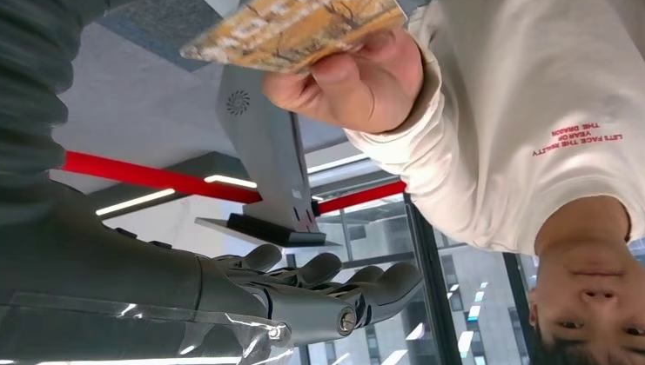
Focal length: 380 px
Who's farther from the camera here, the surface at (181, 142) or the surface at (200, 110)? Use a full sentence.
=> Between the surface at (181, 142) and the surface at (200, 110), the object deeper in the scene is the surface at (181, 142).
Say the depth of the surface at (145, 60). In m, please. Use a full sentence.
=> In camera coordinates, the surface at (145, 60) has a depth of 1.74 m.
What's the range from the camera to the surface at (262, 189) in m? Use a full sentence.
=> The surface at (262, 189) has a depth from the camera of 1.17 m.
Which is nearer in depth, the surface at (184, 127) or the surface at (428, 238)? Use a full sentence.
=> Of the surface at (184, 127) and the surface at (428, 238), the shallower in depth is the surface at (184, 127).
I'm checking: the surface at (415, 218) further than 6 m from the camera? Yes or no?
=> No.
Say how far the surface at (415, 218) is from the surface at (181, 142). In m, please. Use a full sentence.
=> From the surface at (415, 218) to the surface at (181, 142) it is 1.90 m.
